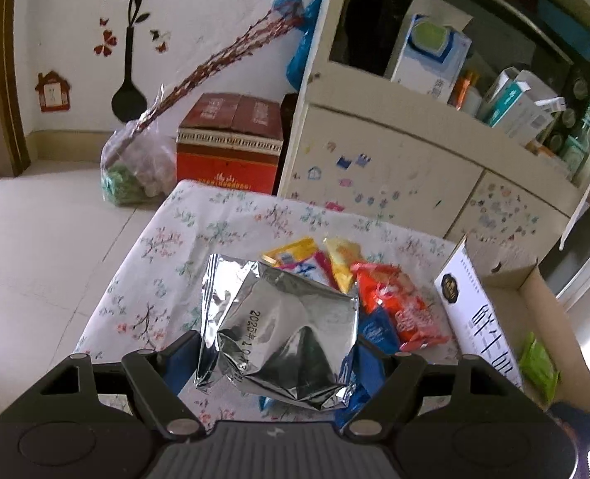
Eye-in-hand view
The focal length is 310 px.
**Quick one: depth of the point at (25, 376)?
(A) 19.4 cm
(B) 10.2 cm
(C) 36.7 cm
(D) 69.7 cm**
C

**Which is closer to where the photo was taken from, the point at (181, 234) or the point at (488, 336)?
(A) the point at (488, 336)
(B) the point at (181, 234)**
A

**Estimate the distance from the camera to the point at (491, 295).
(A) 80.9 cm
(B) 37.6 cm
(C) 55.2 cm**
B

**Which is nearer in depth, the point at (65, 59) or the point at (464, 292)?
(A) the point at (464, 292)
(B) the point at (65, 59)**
A

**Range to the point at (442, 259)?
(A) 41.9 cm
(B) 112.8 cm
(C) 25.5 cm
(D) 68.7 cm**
A

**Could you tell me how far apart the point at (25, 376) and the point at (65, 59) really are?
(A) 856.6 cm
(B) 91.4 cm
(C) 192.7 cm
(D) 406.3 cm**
B

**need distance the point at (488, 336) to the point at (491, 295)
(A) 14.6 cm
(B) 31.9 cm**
A

